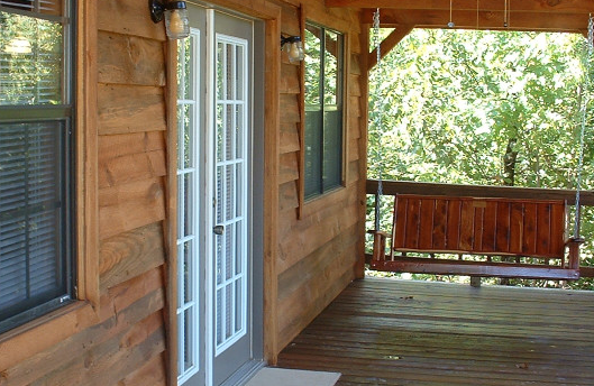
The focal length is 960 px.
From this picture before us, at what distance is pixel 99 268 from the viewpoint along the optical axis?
10.8 ft

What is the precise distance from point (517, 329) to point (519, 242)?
619mm

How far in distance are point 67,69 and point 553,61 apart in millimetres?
12776

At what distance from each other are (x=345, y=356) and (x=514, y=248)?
5.53 feet

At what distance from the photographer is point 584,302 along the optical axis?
7.89 metres

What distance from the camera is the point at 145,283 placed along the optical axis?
3752 mm

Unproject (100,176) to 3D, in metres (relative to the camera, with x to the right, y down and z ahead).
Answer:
(-0.67, -0.06, 3.30)

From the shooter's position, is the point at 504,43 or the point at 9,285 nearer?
the point at 9,285

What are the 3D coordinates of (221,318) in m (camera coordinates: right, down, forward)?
(-0.40, 0.66, 5.08)

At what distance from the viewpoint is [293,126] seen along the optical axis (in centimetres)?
617

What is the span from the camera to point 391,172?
16431 mm

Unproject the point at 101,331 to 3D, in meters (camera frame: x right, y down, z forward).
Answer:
(-0.68, 0.49, 3.36)

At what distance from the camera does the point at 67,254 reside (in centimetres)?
309

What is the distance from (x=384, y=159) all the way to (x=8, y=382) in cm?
1409

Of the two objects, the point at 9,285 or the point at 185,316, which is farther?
the point at 185,316

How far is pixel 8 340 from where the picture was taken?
2.67 meters

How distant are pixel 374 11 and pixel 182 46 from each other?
4200mm

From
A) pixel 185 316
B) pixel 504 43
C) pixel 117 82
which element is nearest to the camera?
pixel 117 82

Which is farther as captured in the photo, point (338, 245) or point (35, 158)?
point (338, 245)

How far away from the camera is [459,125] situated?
52.4 ft

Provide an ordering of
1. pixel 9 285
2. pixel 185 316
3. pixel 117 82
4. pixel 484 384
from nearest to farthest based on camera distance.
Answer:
pixel 9 285
pixel 117 82
pixel 185 316
pixel 484 384

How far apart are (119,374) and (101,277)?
42cm

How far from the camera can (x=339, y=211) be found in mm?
7764
